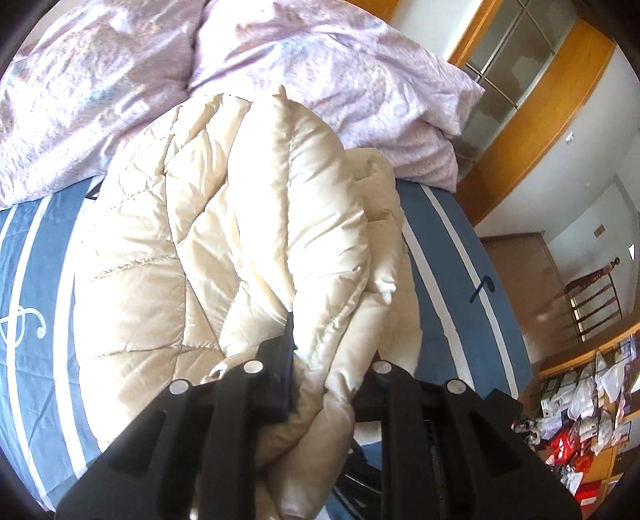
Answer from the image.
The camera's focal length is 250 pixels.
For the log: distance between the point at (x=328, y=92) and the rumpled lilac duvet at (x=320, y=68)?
around 4.0 cm
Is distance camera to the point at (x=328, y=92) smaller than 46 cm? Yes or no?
yes
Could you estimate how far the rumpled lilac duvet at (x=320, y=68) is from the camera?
around 26.2 cm
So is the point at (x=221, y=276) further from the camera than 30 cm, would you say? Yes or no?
no
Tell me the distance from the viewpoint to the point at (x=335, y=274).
around 8.8 cm
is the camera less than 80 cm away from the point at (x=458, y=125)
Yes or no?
yes
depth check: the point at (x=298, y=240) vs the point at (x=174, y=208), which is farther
the point at (x=174, y=208)
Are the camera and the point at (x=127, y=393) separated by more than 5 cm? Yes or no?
yes
